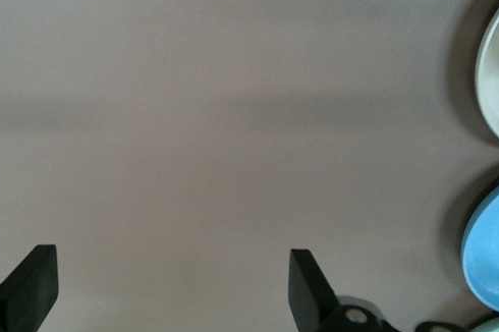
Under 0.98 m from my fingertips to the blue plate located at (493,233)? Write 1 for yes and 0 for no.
1
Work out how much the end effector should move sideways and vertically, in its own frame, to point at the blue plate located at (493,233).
right 0.315 m, down 0.078 m
